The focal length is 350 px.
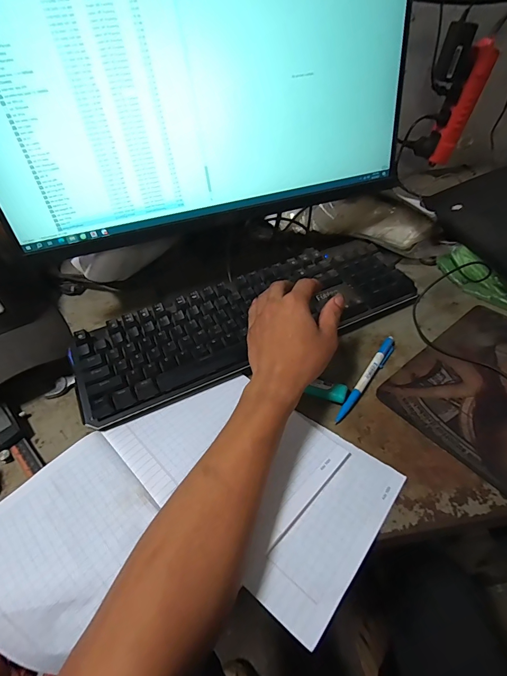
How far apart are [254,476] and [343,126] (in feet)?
1.402

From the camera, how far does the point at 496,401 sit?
0.364 meters

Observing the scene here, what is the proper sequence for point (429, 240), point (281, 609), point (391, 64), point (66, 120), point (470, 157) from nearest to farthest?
point (281, 609)
point (66, 120)
point (391, 64)
point (429, 240)
point (470, 157)

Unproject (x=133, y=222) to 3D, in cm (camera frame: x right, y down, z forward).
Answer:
(-14.6, -14.0, 42.7)

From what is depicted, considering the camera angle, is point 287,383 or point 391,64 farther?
point 391,64

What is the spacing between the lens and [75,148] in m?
0.369

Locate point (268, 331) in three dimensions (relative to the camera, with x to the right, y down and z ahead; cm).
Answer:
(1.5, -0.7, 34.5)

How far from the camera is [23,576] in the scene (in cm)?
27.8

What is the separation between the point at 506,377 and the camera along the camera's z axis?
1.246ft

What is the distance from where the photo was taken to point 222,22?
1.166ft

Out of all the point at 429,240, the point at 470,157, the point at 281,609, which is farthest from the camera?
the point at 470,157

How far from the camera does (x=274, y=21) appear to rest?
0.369 m

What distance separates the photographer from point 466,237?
1.668 feet

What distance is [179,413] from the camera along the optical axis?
1.231 ft

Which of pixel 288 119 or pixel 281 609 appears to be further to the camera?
pixel 288 119

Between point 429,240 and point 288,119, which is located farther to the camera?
point 429,240

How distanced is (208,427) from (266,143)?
0.342 meters

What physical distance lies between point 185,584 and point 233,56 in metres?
0.482

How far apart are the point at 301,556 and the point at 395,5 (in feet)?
1.858

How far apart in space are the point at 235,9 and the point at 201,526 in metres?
0.477

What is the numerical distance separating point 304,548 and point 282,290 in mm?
245

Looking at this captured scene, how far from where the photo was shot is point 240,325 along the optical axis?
1.398 feet

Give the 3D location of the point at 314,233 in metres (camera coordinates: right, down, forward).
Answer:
(0.099, -0.170, 0.570)
